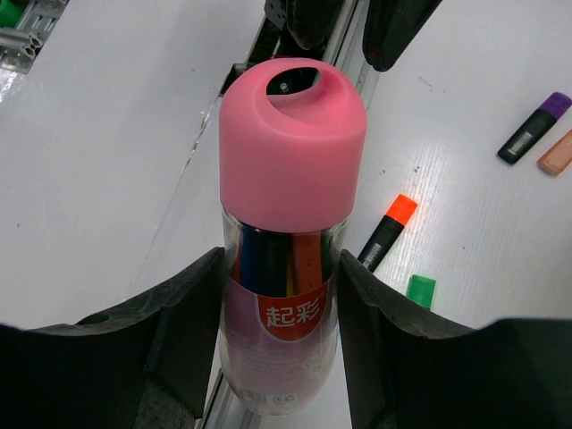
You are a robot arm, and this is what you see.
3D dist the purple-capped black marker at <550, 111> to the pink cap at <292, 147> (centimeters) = 47
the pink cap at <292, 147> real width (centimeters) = 4
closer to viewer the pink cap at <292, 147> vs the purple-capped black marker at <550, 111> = pink cap
